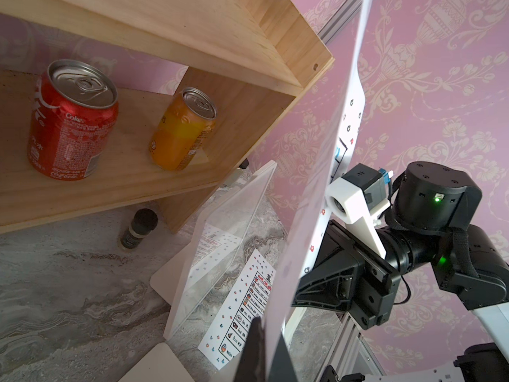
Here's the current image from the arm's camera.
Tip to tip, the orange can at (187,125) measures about 0.120 meters.
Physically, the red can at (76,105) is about 0.119 meters in length.
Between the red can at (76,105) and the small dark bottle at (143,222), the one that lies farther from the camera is the small dark bottle.
